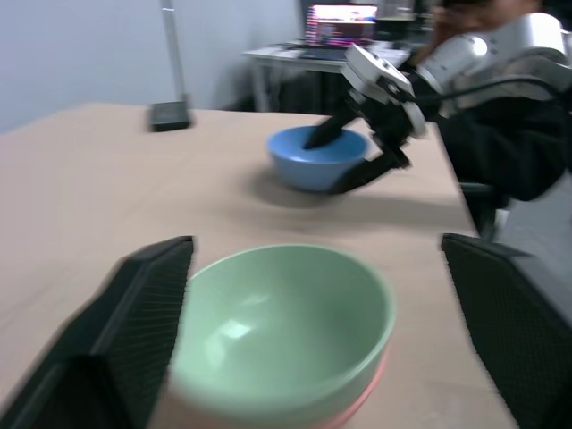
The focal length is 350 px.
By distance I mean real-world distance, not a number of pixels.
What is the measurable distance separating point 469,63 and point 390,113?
0.087 m

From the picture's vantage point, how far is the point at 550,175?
0.803 metres

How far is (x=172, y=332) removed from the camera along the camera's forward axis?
82mm

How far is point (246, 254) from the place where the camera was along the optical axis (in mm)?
256

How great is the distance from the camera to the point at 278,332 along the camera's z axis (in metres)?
0.250

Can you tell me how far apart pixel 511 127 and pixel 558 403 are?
3.011 ft

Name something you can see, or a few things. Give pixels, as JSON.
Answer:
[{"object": "blue bowl", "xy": [313, 161]}, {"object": "lit screen", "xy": [340, 13]}]

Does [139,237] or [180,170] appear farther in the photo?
[180,170]

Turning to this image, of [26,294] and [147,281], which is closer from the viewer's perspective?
[147,281]

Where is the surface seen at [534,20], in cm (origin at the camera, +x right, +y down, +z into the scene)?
(22.8, -18.1, 32.0)

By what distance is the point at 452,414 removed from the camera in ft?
0.703

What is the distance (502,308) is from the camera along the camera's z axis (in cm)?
7.3

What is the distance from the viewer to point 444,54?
34.5cm

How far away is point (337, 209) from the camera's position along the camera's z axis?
1.341ft

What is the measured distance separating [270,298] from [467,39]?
1.023 feet

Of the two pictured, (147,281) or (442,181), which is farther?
(442,181)

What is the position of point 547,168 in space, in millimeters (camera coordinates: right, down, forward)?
(598, -109, 797)

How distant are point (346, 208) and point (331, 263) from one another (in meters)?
0.170
